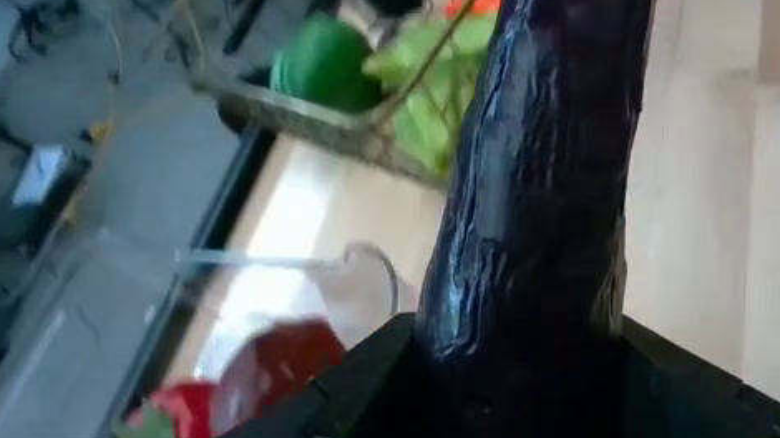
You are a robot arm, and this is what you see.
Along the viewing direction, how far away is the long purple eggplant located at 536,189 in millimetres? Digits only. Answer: 80
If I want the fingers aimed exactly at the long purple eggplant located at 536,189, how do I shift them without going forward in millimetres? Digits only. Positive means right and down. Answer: [+0, -35]
